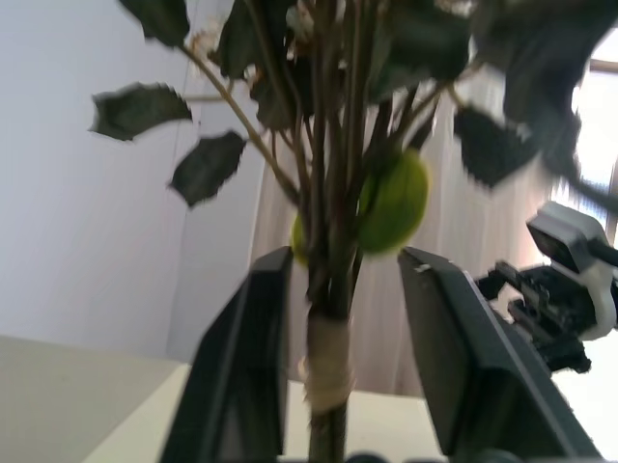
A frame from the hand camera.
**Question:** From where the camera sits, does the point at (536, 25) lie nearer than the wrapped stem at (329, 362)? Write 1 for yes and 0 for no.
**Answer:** 1

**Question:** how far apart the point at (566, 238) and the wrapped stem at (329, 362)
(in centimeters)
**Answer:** About 18.0 cm apart.

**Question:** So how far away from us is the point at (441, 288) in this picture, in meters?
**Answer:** It's 0.075 m away.

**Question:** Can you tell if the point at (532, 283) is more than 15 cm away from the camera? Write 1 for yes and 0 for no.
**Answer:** 1

